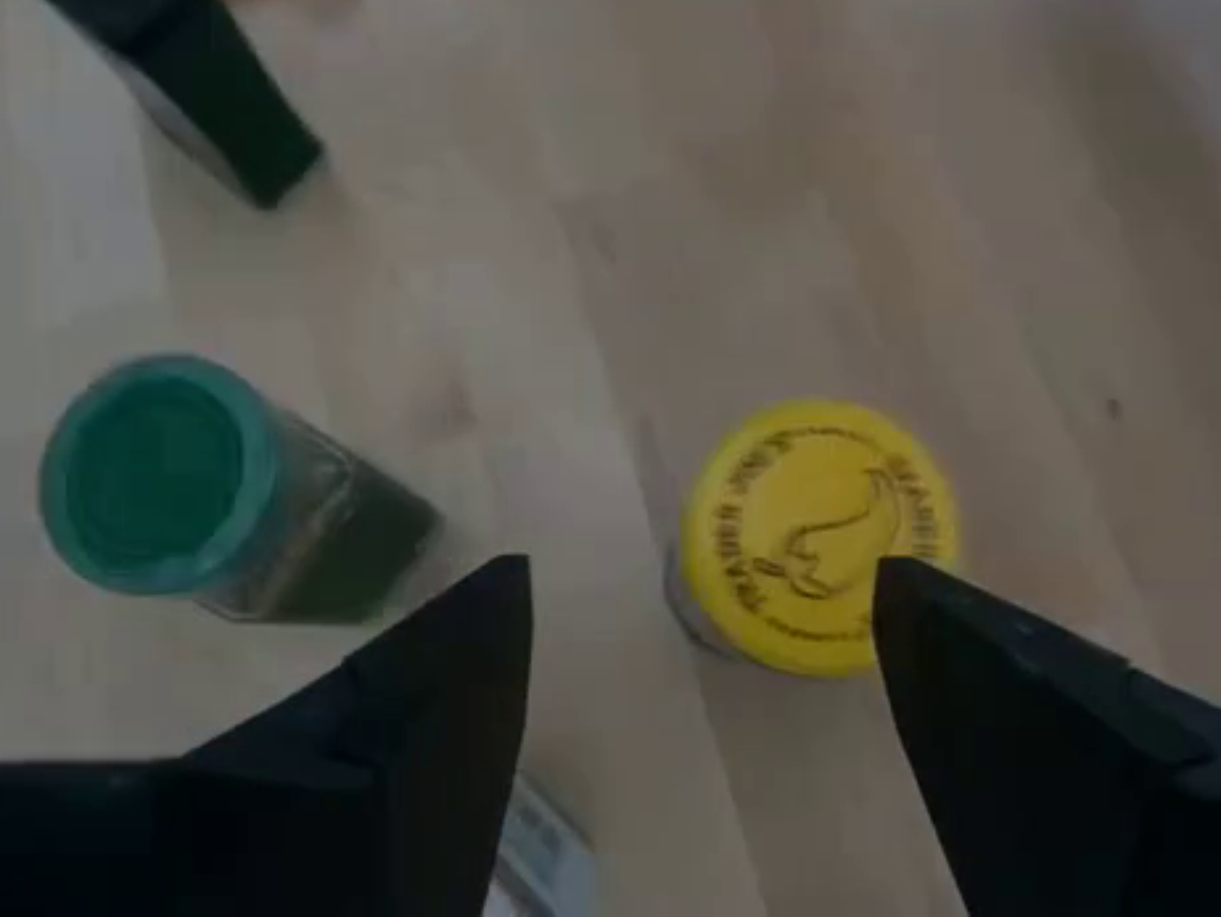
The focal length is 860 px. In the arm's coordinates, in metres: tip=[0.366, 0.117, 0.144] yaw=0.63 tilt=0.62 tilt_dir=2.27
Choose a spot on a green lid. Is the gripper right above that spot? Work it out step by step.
Green lid: pixel (167, 476)
Going straight down, the gripper lands at: (697, 611)
Error right in the picture ~ -0.093 m
Error up in the picture ~ 0.023 m
Picture right, in the arm's axes = (cos(yaw), sin(yaw)) = (cos(0.63), sin(0.63)) = (0.808, 0.589)
Picture up, in the arm's axes = (-sin(yaw), cos(yaw)) = (-0.589, 0.808)
Move = error right * picture right + error up * picture up = -0.093 * (0.808, 0.589) + 0.023 * (-0.589, 0.808) = (-0.089, -0.036) m
Goal = tip + move = (0.366, 0.117) + (-0.089, -0.036) = (0.277, 0.081) m
Length of the move = sqrt((-0.089)**2 + (-0.036)**2) = 0.096 m
Lined up (within 0.02 m)? 0.096 >= 0.02, so no
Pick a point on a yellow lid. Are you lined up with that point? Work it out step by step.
Yellow lid: pixel (817, 537)
Going straight down, the gripper lands at: (697, 611)
Error right in the picture ~ 0.021 m
Error up in the picture ~ 0.012 m
Picture right, in the arm's axes = (cos(yaw), sin(yaw)) = (cos(0.63), sin(0.63)) = (0.808, 0.589)
Picture up, in the arm's axes = (-sin(yaw), cos(yaw)) = (-0.589, 0.808)
Move = error right * picture right + error up * picture up = 0.021 * (0.808, 0.589) + 0.012 * (-0.589, 0.808) = (0.010, 0.022) m
Goal = tip + move = (0.366, 0.117) + (0.010, 0.022) = (0.376, 0.139) m
Length of the move = sqrt(0.010**2 + 0.022**2) = 0.024 m
Lined up (within 0.02 m)? 0.024 >= 0.02, so no
